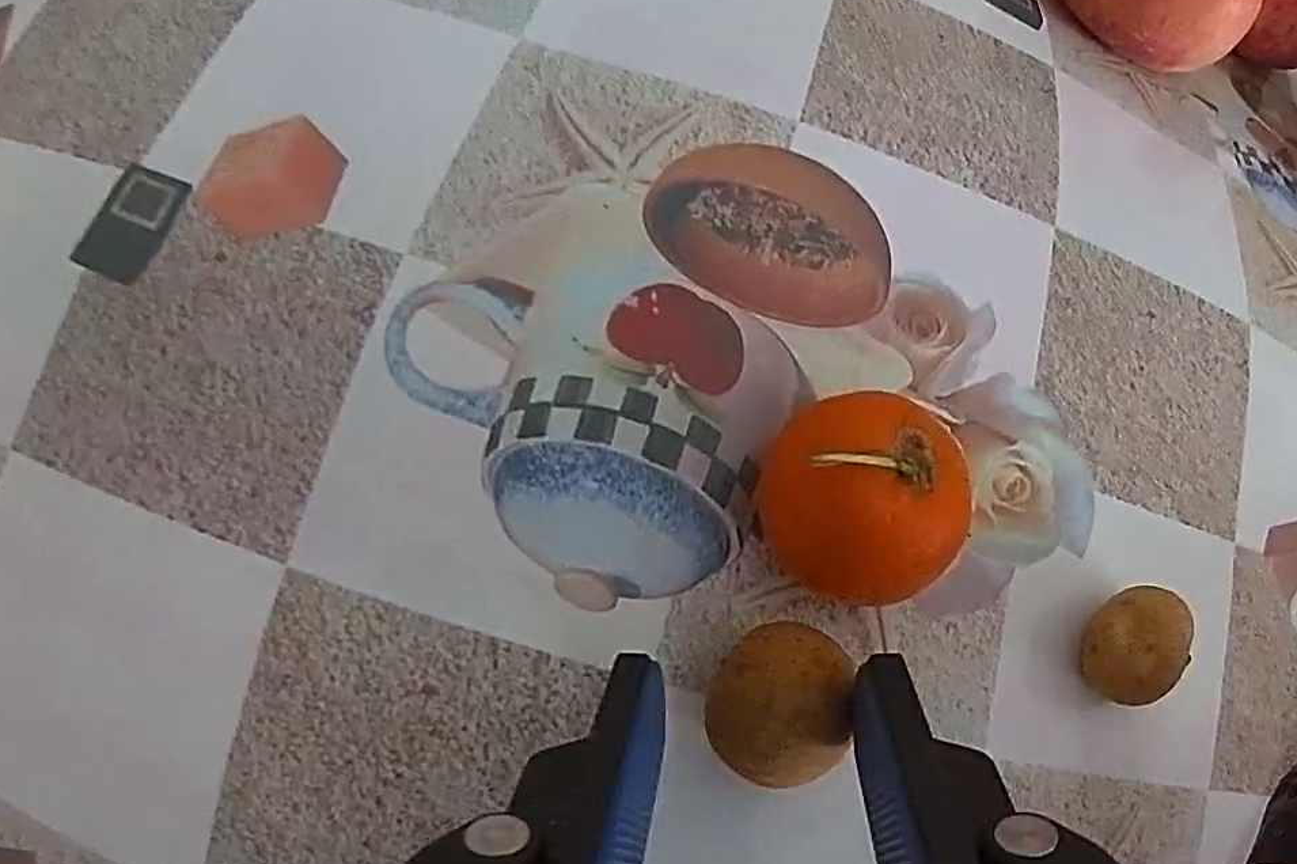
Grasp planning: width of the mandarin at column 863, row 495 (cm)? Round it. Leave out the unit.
4

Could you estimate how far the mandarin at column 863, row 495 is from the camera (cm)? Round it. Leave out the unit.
13

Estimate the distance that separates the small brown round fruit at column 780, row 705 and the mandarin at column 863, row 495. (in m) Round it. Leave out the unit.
0.03

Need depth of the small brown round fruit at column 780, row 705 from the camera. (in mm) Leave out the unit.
121

